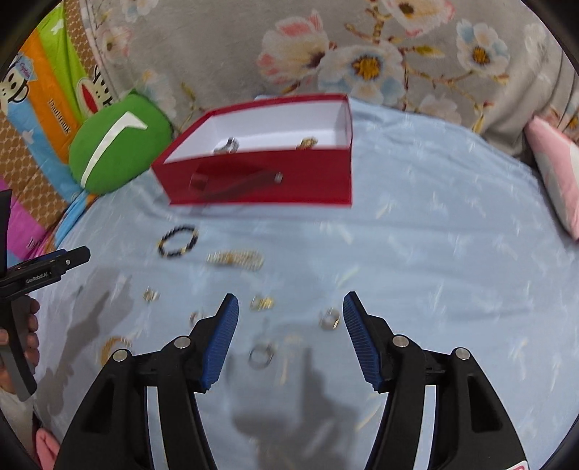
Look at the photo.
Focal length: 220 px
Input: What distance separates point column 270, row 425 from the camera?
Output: Looks like 139 millimetres.
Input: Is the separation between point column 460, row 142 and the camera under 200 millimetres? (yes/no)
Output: No.
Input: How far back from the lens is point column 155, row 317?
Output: 220 millimetres, roughly.
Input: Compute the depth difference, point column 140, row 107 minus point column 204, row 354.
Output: 410 millimetres behind.
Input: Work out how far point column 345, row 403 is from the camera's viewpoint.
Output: Depth: 145 millimetres.
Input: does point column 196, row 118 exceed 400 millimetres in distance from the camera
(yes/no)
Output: Yes.
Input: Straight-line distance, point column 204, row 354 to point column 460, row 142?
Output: ~588 millimetres
